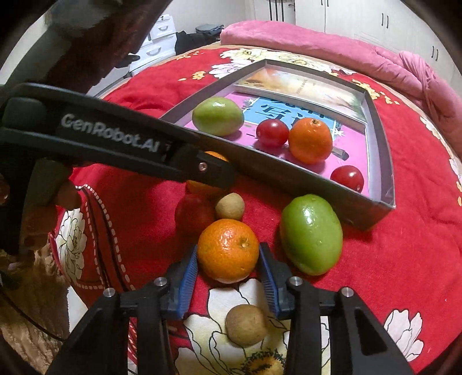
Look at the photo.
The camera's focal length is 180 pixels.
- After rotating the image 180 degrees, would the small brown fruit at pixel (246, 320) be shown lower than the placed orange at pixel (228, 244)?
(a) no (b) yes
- (a)
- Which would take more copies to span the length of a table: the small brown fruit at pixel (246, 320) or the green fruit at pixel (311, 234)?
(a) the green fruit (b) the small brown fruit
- (b)
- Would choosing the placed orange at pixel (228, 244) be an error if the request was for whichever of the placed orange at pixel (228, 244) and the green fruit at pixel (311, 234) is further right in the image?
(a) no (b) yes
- (b)
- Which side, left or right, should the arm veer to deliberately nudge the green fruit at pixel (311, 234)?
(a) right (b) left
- (a)
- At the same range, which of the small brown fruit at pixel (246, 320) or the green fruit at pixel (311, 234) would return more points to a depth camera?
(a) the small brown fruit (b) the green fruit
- (b)
